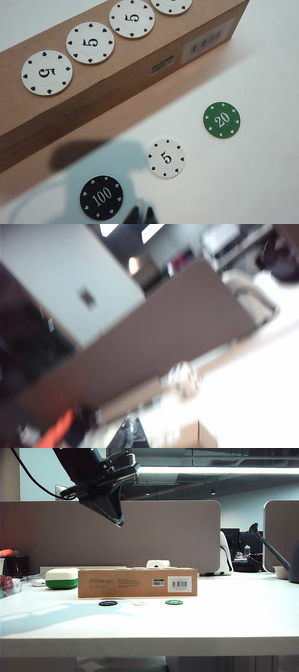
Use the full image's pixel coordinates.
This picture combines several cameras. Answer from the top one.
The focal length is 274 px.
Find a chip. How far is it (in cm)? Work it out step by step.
Position in the image: (222, 120)
Opposite edges: (203, 113), (239, 125)
Span in pixels = sqrt((239 - 203)**2 + (125 - 113)**2) = 38 px
True span ~ 4.0 cm
Depth = focal length * true span / span in pixels = 274 * 4.0 / 38 = 28.8 cm
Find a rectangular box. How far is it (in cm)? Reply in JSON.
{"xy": [91, 65], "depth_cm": 22.3}
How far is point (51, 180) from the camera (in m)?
0.258
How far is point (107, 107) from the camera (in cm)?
27.3
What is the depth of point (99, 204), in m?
0.254
